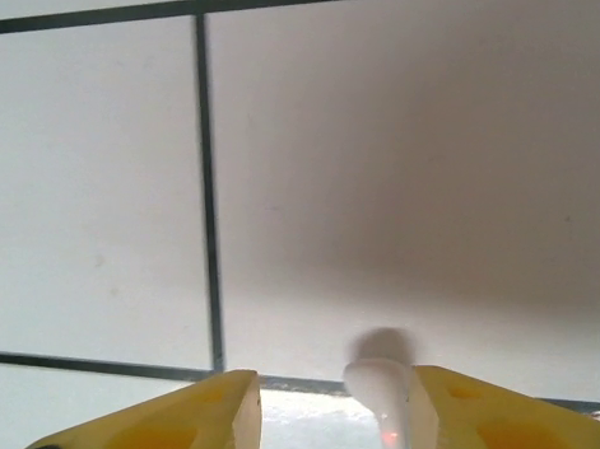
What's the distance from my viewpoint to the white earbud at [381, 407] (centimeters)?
12.6 centimeters from the camera.
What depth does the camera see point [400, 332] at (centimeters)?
Roughly 12.6 centimeters.
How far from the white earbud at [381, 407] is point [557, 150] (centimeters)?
~7.5 centimeters
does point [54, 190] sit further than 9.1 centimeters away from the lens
Yes
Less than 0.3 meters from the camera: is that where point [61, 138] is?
Yes
